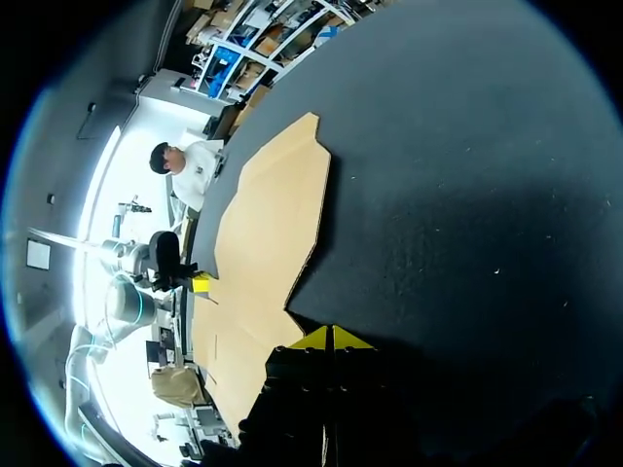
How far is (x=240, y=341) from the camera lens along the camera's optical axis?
0.186 metres

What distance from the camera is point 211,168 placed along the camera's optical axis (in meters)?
1.271

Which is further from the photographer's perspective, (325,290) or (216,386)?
(216,386)

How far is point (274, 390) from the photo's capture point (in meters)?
0.060

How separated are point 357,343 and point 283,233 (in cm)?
10.2

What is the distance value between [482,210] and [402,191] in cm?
4.0

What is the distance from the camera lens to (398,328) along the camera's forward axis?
0.078 m

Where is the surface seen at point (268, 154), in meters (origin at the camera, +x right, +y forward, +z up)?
(-0.074, 0.230, 0.119)

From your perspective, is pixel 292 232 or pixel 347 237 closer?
pixel 347 237

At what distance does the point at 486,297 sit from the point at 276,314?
13.2cm

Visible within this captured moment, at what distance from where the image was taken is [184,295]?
109.3 centimetres

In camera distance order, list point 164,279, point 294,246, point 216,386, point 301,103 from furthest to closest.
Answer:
point 164,279
point 216,386
point 301,103
point 294,246

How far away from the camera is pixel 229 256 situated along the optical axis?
0.252m

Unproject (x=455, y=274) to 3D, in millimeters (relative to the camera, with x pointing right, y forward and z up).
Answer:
(48, 66, -10)

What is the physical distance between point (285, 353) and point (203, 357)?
0.320 m

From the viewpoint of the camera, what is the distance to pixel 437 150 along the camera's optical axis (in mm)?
78

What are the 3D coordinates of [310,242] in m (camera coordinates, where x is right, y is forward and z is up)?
(-0.010, 0.127, 0.004)

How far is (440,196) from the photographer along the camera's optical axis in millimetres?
75

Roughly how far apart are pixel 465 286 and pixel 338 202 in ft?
0.276

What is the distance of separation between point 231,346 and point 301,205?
0.187 metres

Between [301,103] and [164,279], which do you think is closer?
[301,103]

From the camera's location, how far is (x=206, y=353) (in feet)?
0.915

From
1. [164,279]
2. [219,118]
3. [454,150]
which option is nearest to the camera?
[454,150]
